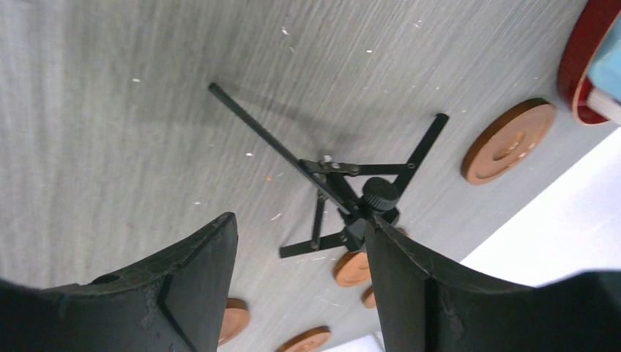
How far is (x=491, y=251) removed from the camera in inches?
24.62

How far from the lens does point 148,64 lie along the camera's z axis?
139mm

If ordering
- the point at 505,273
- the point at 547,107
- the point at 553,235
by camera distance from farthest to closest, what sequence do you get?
1. the point at 505,273
2. the point at 553,235
3. the point at 547,107

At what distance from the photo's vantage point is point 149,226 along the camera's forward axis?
211mm

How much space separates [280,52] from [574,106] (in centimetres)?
29.1

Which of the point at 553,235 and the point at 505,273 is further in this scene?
the point at 505,273

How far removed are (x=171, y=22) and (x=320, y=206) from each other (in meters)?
0.15

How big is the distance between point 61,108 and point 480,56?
26.0cm

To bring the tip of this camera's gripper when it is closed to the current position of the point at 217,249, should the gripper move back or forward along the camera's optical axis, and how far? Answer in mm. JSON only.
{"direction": "back", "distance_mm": 37}

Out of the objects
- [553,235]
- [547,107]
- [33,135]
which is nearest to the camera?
[33,135]

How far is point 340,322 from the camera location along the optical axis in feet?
1.99

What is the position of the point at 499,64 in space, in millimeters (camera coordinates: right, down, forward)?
(153, -91, 248)

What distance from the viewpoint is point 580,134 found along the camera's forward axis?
434mm

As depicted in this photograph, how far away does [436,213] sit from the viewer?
0.41 meters

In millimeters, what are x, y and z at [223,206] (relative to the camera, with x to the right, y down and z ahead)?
(-60, 19, 228)

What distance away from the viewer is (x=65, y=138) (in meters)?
0.15

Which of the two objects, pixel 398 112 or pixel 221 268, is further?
pixel 398 112

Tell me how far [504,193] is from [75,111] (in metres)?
0.52

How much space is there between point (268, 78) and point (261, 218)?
123 millimetres

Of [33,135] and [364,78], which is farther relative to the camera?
[364,78]

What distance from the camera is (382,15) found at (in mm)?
172

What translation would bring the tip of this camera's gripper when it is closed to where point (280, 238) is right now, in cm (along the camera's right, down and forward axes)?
(-2.1, 3.6, 14.3)

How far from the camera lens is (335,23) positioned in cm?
16.4

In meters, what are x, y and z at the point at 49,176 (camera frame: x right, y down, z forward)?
(-0.128, -0.002, 0.156)

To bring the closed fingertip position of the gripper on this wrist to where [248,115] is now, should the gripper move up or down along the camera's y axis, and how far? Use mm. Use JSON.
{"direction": "up", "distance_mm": 51}

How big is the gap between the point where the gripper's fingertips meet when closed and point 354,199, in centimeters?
5.5

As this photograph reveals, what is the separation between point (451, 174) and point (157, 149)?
301 millimetres
